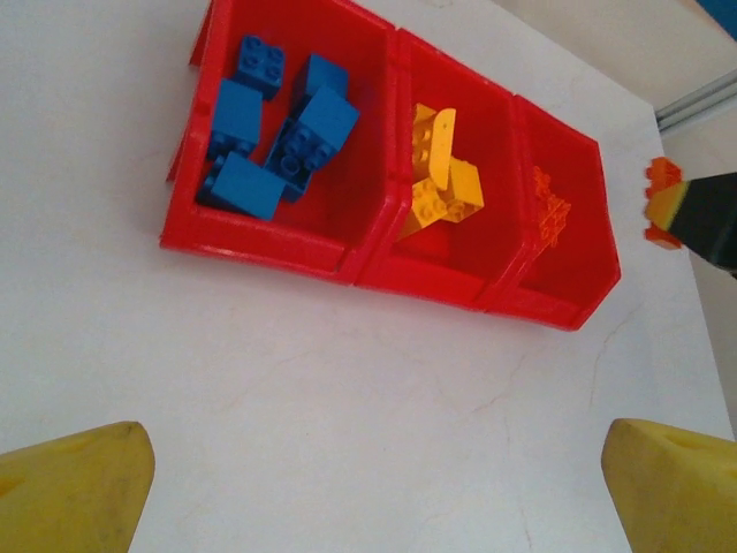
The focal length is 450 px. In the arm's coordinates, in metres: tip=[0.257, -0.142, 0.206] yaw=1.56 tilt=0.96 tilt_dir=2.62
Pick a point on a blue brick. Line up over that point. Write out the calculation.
Blue brick: pixel (259, 72)
Where the gripper would land: (176, 443)
Gap right in the image ≈ 0.017 m
Gap up in the image ≈ 0.240 m
Image right, in the arm's axes = (cos(yaw), sin(yaw)) = (cos(1.56), sin(1.56)) = (0.011, 1.000)
Image up, in the arm's axes = (-sin(yaw), cos(yaw)) = (-1.000, 0.011)
Move = gap right · image right + gap up · image up = 0.017 · (0.011, 1.000) + 0.240 · (-1.000, 0.011) = (-0.240, 0.020) m
Goal = tip + move = (0.257, -0.142) + (-0.240, 0.020) = (0.017, -0.122) m
Length of the move = √((-0.240)² + 0.020²) = 0.241 m
Lined up already (within 0.02 m)? 0.241 ≥ 0.02, so no
